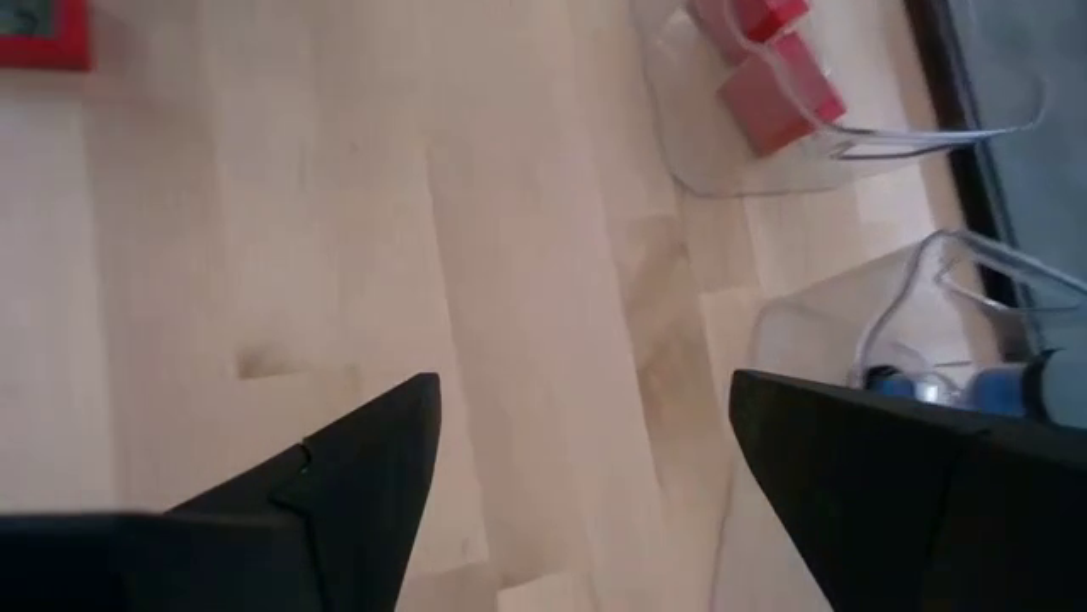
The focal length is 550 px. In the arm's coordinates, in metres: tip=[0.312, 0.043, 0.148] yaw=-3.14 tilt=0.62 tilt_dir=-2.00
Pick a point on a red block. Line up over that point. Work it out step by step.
Red block: at (775, 126)
Where the gripper would land: (463, 408)
Offset right in the image ~ 0.175 m
Offset up in the image ~ 0.166 m
Image right, in the arm's axes = (cos(yaw), sin(yaw)) = (cos(-3.14), sin(-3.14)) = (-1.000, -0.002)
Image up, in the arm's axes = (-sin(yaw), cos(yaw)) = (0.002, -1.000)
Move = offset right * image right + offset up * image up = 0.175 * (-1.000, -0.002) + 0.166 * (0.002, -1.000) = (-0.175, -0.166) m
Goal = tip + move = (0.312, 0.043) + (-0.175, -0.166) = (0.137, -0.123) m
Distance to move = sqrt((-0.175)**2 + (-0.166)**2) = 0.241 m
Lined up to begin with (within 0.02 m)? 0.241 >= 0.02, so no
